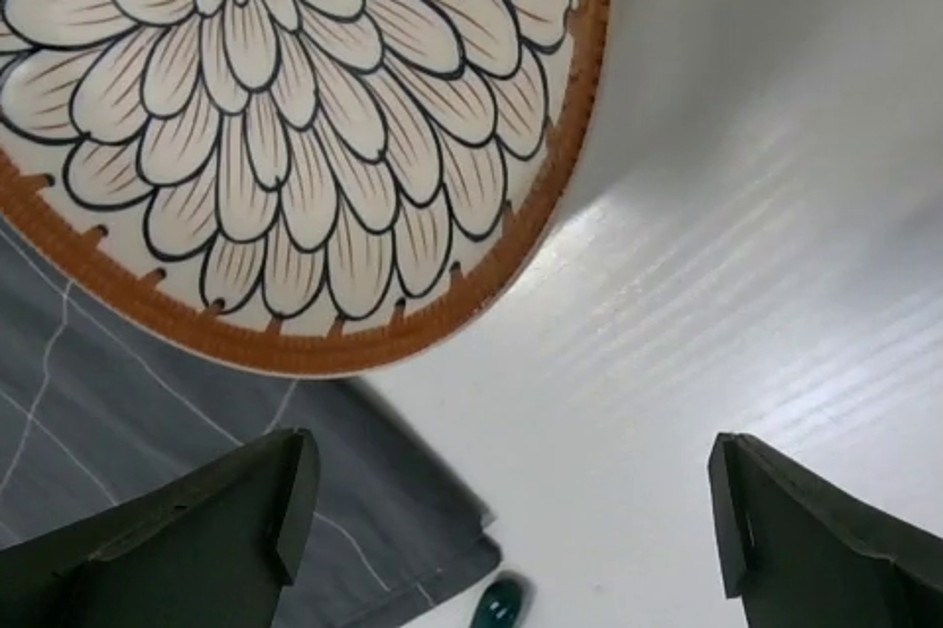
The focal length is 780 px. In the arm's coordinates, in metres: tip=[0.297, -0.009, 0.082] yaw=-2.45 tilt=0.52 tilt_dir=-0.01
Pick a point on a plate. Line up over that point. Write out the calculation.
Plate: pixel (280, 115)
Going straight down, the gripper lands at: (622, 306)
Offset right in the image ≈ -0.092 m
Offset up in the image ≈ 0.042 m
Image right, in the arm's axes = (cos(yaw), sin(yaw)) = (cos(-2.45), sin(-2.45)) = (-0.770, -0.638)
Image up, in the arm's axes = (-sin(yaw), cos(yaw)) = (0.638, -0.770)
Move = offset right · image right + offset up · image up = -0.092 · (-0.770, -0.638) + 0.042 · (0.638, -0.770) = (0.098, 0.026) m
Target = tip + move = (0.297, -0.009) + (0.098, 0.026) = (0.395, 0.017) m
Distance to move = √(0.098² + 0.026²) = 0.101 m
Lined up to begin with (within 0.02 m)? 0.101 ≥ 0.02, so no
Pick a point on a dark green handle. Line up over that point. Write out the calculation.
Dark green handle: pixel (499, 607)
Going straight down, the gripper lands at: (622, 306)
Offset right in the image ≈ -0.038 m
Offset up in the image ≈ -0.126 m
Image right, in the arm's axes = (cos(yaw), sin(yaw)) = (cos(-2.45), sin(-2.45)) = (-0.770, -0.638)
Image up, in the arm's axes = (-sin(yaw), cos(yaw)) = (0.638, -0.770)
Move = offset right · image right + offset up · image up = -0.038 · (-0.770, -0.638) + (-0.126) · (0.638, -0.770) = (-0.051, 0.121) m
Target = tip + move = (0.297, -0.009) + (-0.051, 0.121) = (0.246, 0.112) m
Distance to move = √((-0.051)² + 0.121²) = 0.131 m
Lined up to begin with (within 0.02 m)? 0.131 ≥ 0.02, so no
